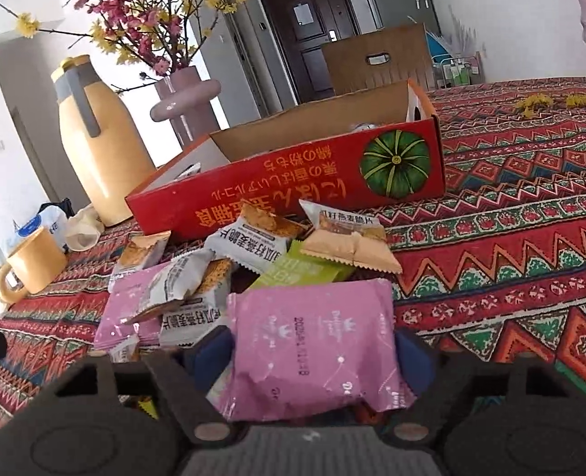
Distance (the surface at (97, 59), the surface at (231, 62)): 141 cm
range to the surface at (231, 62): 306 cm
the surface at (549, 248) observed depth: 17 cm
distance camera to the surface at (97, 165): 49 cm
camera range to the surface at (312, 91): 450 cm
